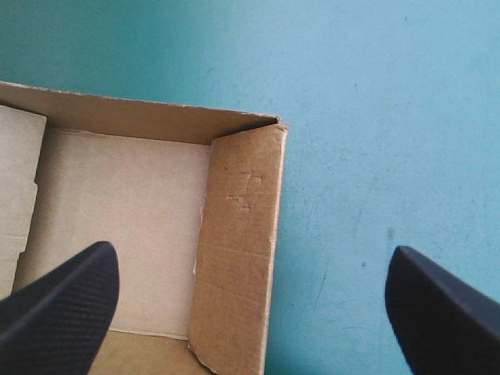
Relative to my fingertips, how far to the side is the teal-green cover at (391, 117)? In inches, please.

right 5.3 in

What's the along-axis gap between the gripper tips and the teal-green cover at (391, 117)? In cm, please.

26.4 cm

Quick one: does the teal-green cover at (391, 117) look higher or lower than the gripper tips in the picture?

higher

